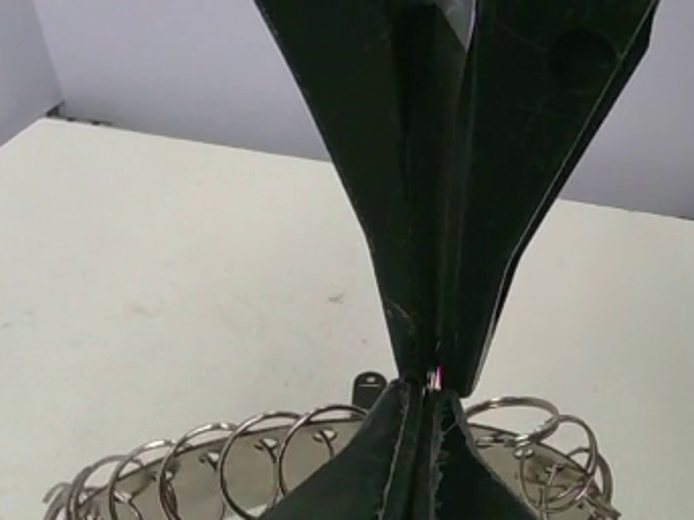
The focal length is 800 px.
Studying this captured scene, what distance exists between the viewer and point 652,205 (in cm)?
71.4

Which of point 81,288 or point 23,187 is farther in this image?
point 23,187

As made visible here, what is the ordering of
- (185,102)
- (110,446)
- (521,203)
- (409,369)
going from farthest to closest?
(185,102), (110,446), (409,369), (521,203)

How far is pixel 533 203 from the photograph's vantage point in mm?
108

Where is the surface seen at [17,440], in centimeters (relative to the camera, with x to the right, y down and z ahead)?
(-20.1, 11.1, 51.0)

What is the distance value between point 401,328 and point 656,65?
58.6 cm

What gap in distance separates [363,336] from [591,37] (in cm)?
48.6

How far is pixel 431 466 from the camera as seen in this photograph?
99 mm

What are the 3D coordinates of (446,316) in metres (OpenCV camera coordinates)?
(0.017, 0.010, 0.133)

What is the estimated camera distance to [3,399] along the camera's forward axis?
0.538 m

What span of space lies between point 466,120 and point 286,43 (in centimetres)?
2.4

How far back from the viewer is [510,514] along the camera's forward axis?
8.3 cm

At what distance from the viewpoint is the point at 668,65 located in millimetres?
637

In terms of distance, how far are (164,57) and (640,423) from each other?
574 mm

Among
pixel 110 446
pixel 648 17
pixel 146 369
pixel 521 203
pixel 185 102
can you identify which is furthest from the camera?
pixel 185 102

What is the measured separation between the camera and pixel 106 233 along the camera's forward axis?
2.232 ft

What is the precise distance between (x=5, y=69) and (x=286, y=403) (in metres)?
0.492

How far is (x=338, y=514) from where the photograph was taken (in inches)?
3.37

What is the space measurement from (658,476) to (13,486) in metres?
0.381

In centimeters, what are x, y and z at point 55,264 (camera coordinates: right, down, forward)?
(-22.4, 0.4, 65.1)

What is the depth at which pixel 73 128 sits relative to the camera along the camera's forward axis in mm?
825

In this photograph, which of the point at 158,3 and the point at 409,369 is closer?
the point at 409,369

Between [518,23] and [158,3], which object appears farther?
[158,3]
